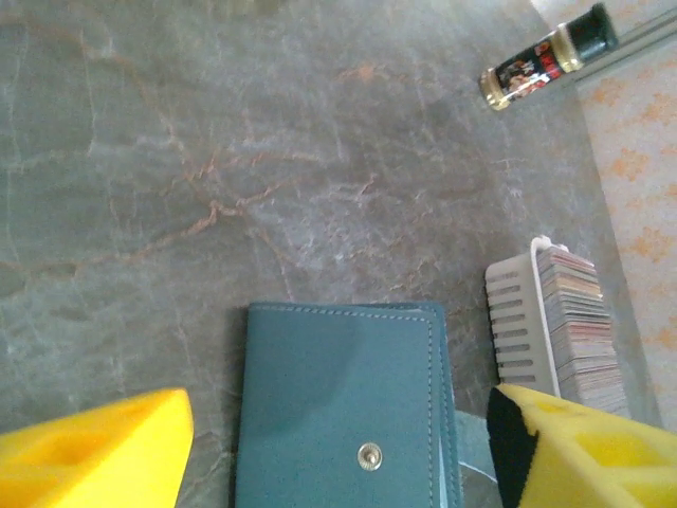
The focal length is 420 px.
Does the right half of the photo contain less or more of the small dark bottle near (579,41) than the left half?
More

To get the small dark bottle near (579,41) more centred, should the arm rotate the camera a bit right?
Yes

